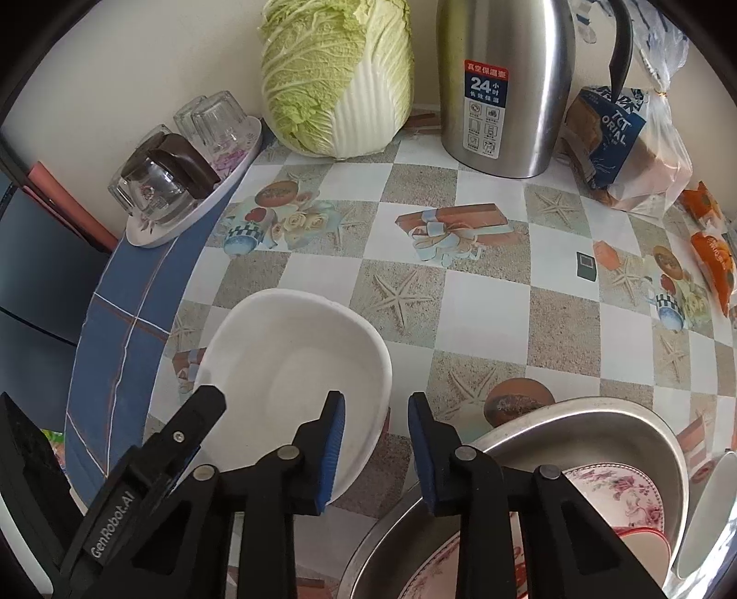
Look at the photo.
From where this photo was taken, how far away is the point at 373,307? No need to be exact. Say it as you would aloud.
Twenty-one centimetres.
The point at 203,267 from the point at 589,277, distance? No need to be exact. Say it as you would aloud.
Thirty-six centimetres.
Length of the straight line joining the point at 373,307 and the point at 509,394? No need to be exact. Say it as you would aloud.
Eleven centimetres.
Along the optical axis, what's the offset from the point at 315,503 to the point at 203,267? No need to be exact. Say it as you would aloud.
Nineteen centimetres.
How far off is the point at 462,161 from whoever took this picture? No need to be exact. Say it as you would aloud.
Twenty-four centimetres.
